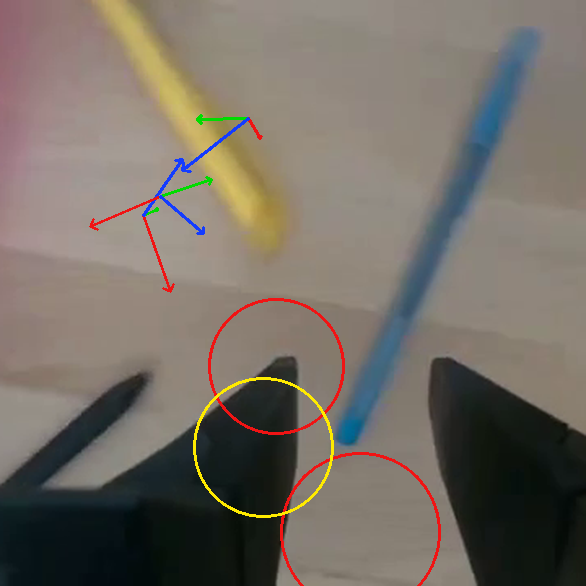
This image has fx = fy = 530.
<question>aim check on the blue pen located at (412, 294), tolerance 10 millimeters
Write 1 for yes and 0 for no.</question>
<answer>0</answer>
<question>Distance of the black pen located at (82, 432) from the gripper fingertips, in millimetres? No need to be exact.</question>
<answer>122 millimeters</answer>
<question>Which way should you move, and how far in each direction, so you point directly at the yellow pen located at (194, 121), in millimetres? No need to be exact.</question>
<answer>left 51 millimeters, up 46 millimeters</answer>
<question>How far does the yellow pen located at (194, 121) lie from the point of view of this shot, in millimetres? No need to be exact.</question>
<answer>173 millimeters</answer>
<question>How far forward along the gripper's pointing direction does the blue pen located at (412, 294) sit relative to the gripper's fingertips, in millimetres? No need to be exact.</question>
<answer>73 millimeters</answer>
